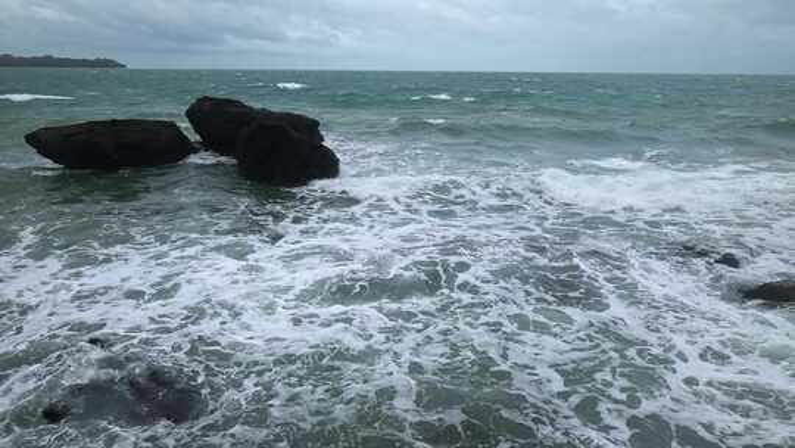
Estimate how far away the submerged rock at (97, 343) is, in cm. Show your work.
Opposite edges: (87, 338), (108, 345)
True size ~ 25.4 cm
Apparent size = sqrt((108 - 87)**2 + (345 - 338)**2) = 22 px
Focal length ~ 570 px
Distance = focal length * true size / apparent size = 570 * 25.4 / 22 = 658.1 cm
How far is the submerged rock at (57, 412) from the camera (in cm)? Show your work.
Opposite edges: (40, 412), (70, 412)
True size ~ 28.9 cm
Apparent size = 70 - 40 = 30 px
Distance = focal length * true size / apparent size = 570 * 28.9 / 30 = 549.1 cm
